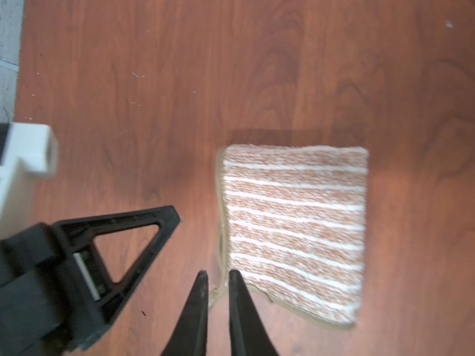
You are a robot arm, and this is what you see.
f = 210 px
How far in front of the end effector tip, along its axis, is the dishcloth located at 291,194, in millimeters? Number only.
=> 97
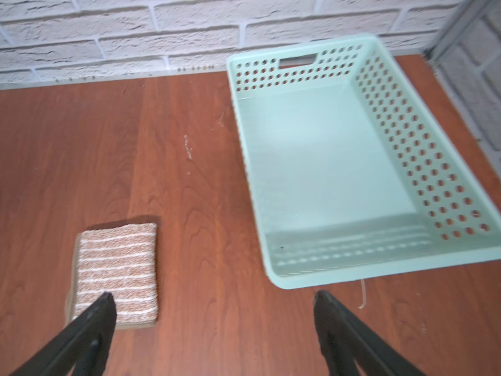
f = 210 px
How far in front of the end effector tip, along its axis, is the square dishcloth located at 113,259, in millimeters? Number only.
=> 174
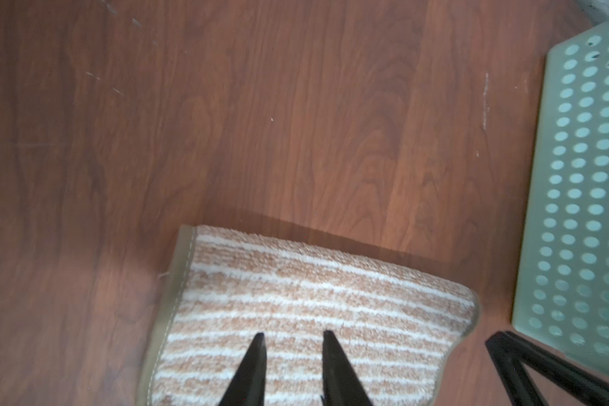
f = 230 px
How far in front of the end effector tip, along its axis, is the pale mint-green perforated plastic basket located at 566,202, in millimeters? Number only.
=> 149
